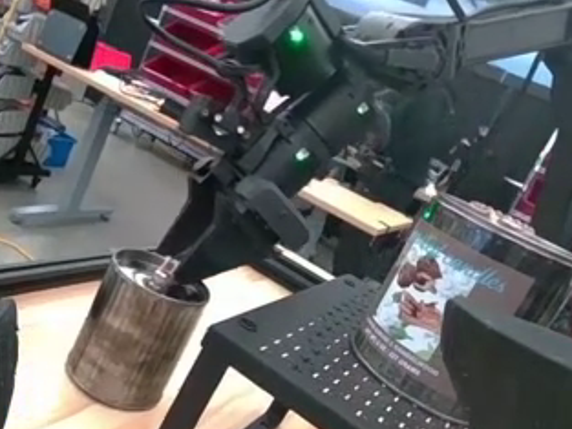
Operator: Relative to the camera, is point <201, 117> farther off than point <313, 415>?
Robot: Yes.
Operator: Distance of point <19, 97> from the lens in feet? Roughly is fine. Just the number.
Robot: 10
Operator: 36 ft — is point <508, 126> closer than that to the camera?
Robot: Yes.
